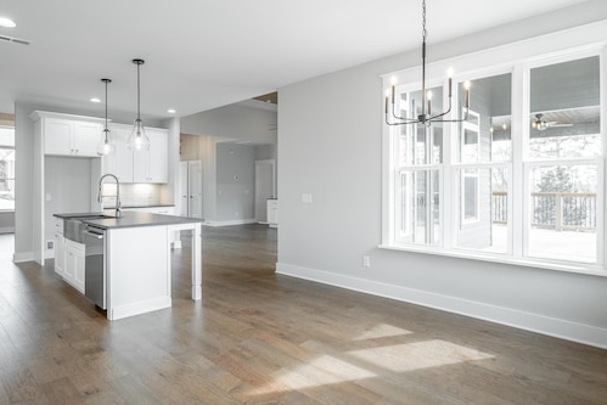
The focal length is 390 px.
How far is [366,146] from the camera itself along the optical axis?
466 centimetres

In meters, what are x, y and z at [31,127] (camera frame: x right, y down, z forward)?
(-4.70, -1.30, 6.34)

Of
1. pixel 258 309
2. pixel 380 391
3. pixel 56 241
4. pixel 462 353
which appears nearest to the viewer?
pixel 380 391

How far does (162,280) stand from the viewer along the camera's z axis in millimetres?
3971

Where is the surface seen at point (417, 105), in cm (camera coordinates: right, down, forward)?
(129, -112, 461)

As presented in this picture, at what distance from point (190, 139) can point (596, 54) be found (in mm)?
11457

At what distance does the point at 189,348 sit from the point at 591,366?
2898 mm

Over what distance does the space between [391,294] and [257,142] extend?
810cm

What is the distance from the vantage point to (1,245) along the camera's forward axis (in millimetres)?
7790

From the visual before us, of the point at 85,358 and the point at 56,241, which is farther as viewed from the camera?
the point at 56,241

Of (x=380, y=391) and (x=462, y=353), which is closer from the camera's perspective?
(x=380, y=391)

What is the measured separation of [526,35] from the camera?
142 inches

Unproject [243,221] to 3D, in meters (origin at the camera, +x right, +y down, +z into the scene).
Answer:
(-2.03, 0.65, 13.04)

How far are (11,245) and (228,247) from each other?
4.65 metres

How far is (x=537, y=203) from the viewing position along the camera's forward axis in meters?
3.69

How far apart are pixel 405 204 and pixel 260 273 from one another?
2332mm

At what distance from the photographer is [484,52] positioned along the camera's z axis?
3.82 meters

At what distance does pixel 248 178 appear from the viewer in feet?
43.0

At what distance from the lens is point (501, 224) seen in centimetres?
391

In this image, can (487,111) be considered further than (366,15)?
Yes

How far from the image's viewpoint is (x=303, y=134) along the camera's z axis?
533 cm

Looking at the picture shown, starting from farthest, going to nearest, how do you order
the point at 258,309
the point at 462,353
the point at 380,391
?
1. the point at 258,309
2. the point at 462,353
3. the point at 380,391

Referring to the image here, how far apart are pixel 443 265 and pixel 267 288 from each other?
203 cm
